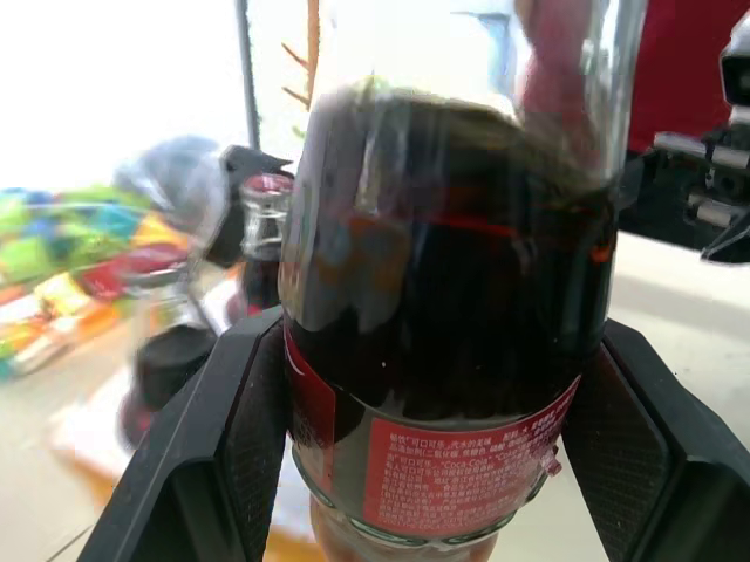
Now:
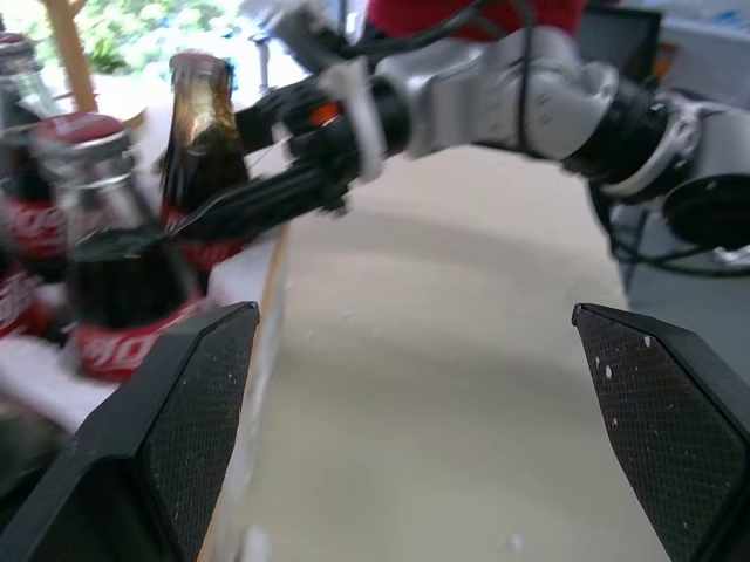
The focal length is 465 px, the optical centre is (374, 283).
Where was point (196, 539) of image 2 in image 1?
on the gripper
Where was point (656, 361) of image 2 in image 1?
on the gripper
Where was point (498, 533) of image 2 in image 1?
out of view
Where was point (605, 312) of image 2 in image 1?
on the gripper
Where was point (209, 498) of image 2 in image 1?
on the gripper
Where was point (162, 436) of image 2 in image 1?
on the gripper
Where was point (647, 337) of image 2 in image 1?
on the gripper
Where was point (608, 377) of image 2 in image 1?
on the gripper
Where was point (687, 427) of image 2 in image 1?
on the gripper
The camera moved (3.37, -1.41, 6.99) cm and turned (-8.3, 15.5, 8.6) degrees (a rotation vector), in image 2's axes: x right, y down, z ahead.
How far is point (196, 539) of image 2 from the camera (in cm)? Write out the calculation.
Same point in image 1: it moves with the camera, so can't triangulate
Depth: about 6.8 cm
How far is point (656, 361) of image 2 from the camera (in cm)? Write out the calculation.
Same point in image 1: it moves with the camera, so can't triangulate
Depth: about 7.4 cm
